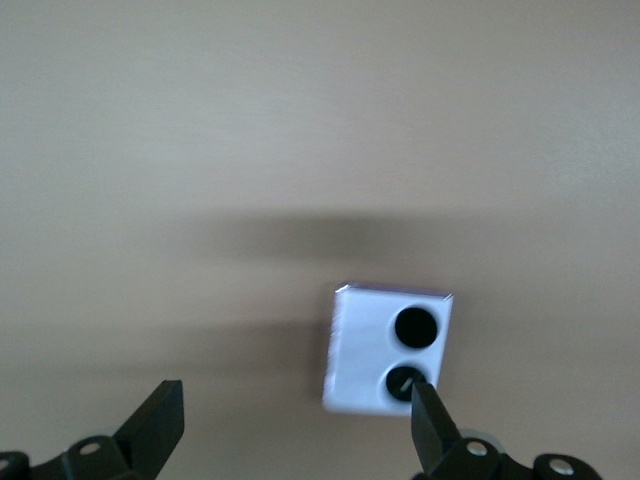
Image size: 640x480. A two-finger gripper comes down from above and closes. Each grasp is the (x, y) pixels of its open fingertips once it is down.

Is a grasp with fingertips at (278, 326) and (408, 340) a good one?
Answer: No

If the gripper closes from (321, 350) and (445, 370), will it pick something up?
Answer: Yes

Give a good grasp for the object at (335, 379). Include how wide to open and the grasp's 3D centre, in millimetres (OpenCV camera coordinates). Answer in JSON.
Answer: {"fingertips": [[321, 343], [450, 339]], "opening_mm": 90, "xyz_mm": [44, 67, 266]}

